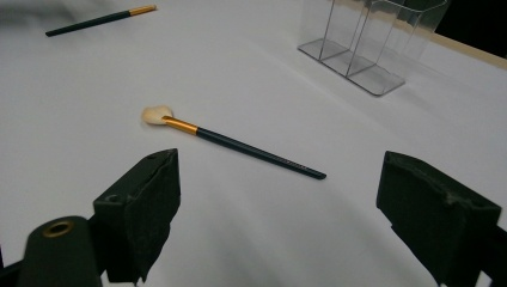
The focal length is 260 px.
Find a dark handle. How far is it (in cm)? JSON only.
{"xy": [205, 134], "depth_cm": 21.4}
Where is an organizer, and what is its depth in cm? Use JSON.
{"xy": [365, 36], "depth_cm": 25.0}
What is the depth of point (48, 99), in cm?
25.1
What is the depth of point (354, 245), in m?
0.159
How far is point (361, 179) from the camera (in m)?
0.193
